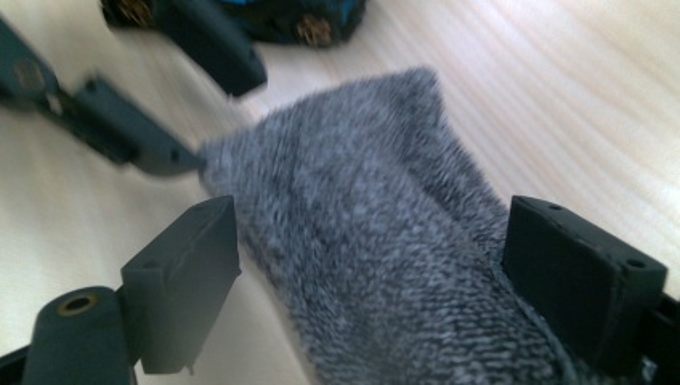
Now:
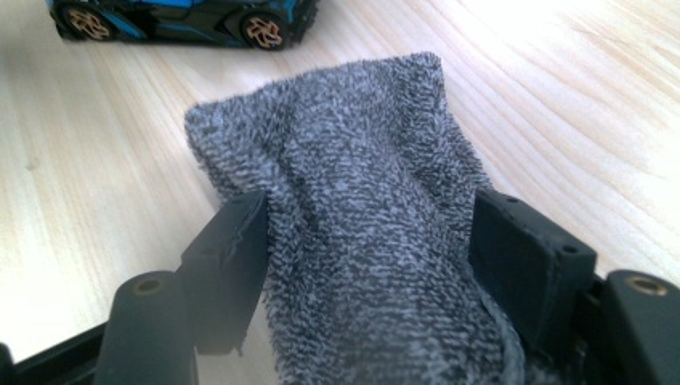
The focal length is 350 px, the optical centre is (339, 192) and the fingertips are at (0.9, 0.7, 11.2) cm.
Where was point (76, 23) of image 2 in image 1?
[124, 10]
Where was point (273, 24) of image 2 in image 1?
[325, 25]
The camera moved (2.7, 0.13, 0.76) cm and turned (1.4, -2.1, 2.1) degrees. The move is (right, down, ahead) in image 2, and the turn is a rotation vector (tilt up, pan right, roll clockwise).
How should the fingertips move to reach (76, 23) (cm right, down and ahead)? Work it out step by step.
Match in image 1: (124, 10)
Lens distortion: small
Corrected for the turn = (124, 10) rotated by (-1.4, 2.1, -2.1) degrees = (138, 32)
Parallax in x = 138 - 76 = 62 px
Pixels from centre = 138 - 339 = -201 px
Depth = (focal length · move right - pixels from centre · move ahead) / parallax = (350 · 2.7 - (-201) · 0.76) / 62 = (945 - (-152.76)) / 62 = 1097.76 / 62 = 17.7 cm
Right of the camera ≈ -13.5 cm
Down from the camera ≈ -8.6 cm
From the fingertips = (right, down, depth) - fingertips = (-13.5, -8.6, 17.7) - (0.9, 0.7, 11.2) = (-14.4, -9.3, 6.5) cm
Is that point where the fingertips would close? no
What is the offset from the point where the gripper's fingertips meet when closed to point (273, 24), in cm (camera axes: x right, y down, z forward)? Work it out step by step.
Match in image 1: (325, 25)
Lens distortion: small
Corrected for the turn = (325, 25) rotated by (-1.4, 2.1, -2.1) degrees = (332, 36)
Parallax in x = 332 - 273 = 59 px
Pixels from centre = 332 - 339 = -7 px
Depth = (focal length · move right - pixels from centre · move ahead) / parallax = (350 · 2.7 - (-7) · 0.76) / 59 = (945 - (-5.32)) / 59 = 950.32 / 59 = 16.1 cm
Right of the camera = (x - centre x) · depth / focal length = (273 - 339) · 16.1 / 350 = -3.0 cm
Down from the camera = (y - centre y) · depth / focal length = (24 - 192) · 16.1 / 350 = -7.7 cm
From the fingertips = (right, down, depth) - fingertips = (-3.0, -7.7, 16.1) - (0.9, 0.7, 11.2) = (-3.9, -8.4, 4.9) cm
Is that point where the fingertips would close? no
